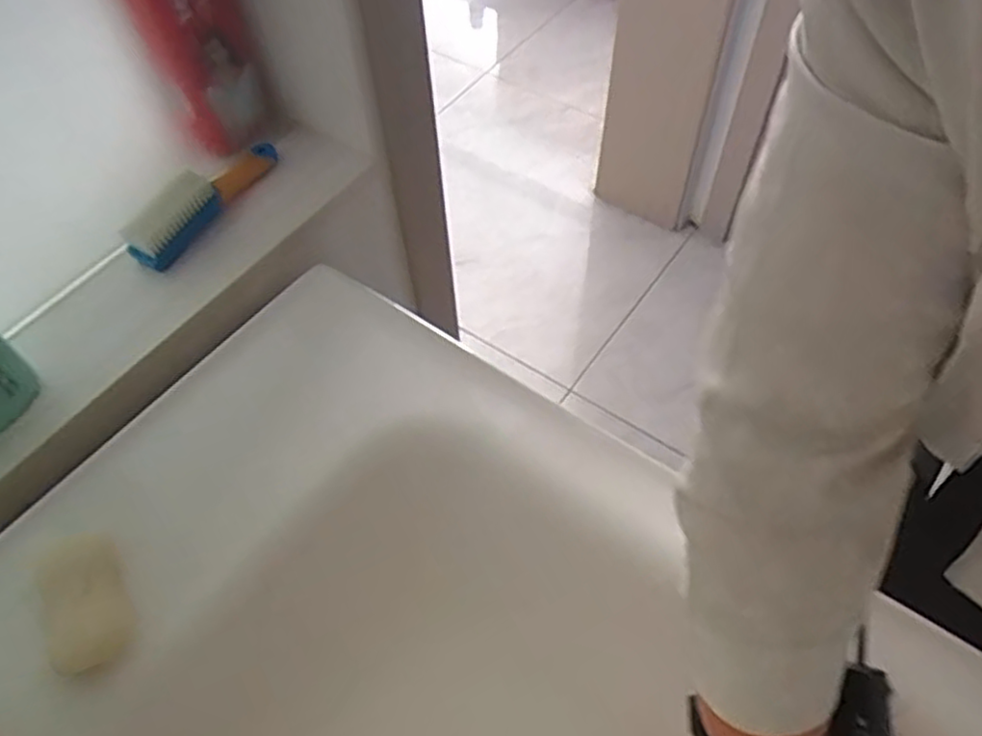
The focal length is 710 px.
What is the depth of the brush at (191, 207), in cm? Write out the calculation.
Edges: (138, 263), (263, 142)
Real span across the view ≈ 14.4 cm
Span in pixels = √((263 − 138)² + (263 − 142)²) = 174 px
Depth = focal length × real span / span in pixels = 710 × 14.4 / 174 = 58.8 cm
